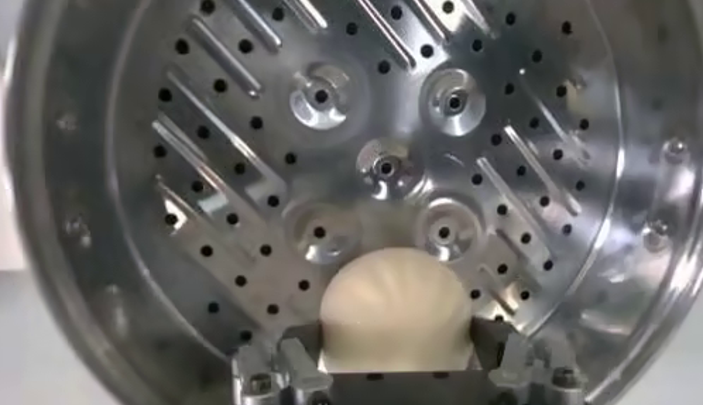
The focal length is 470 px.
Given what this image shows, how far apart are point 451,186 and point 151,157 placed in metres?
0.160

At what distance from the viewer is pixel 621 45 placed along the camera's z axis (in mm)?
247

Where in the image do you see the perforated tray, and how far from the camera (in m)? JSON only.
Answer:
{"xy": [384, 161], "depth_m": 0.257}

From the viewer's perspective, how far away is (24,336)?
0.411 m

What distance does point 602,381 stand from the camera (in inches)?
8.60

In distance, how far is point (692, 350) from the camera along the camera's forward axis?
487 mm

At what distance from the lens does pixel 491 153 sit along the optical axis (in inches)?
10.36

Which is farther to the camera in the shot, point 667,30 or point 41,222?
point 667,30

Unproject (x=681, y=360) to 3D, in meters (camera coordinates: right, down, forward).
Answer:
(0.376, 0.179, 0.488)

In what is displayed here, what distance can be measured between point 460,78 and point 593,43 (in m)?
0.079

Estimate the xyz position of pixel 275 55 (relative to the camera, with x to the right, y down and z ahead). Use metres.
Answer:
(-0.037, -0.074, 0.243)

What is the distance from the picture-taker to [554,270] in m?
0.274

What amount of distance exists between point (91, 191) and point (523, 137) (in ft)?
0.735

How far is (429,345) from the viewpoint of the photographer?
0.219 m

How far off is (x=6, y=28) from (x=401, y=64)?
0.303 metres

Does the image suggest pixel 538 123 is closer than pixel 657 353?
No

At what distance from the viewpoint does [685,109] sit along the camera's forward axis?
21.7cm

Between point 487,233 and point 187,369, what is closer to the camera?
point 187,369
